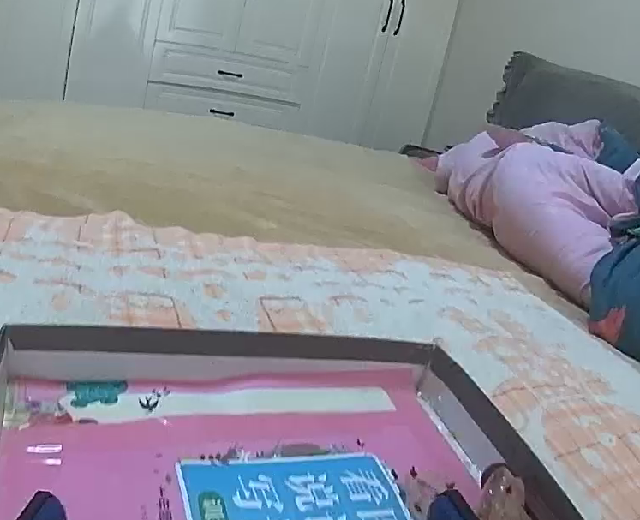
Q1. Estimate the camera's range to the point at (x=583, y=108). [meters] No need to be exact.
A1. The camera is 1.75 m from the point at (x=583, y=108).

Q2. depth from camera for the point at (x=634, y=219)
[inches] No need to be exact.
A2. Depth: 30 in.

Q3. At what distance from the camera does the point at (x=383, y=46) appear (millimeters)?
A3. Roughly 2743 mm from the viewpoint.

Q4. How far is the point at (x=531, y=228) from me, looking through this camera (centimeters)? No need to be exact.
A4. About 89 cm.

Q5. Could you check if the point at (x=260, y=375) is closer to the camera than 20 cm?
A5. nope

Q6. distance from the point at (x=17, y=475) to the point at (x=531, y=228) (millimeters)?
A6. roughly 879 mm

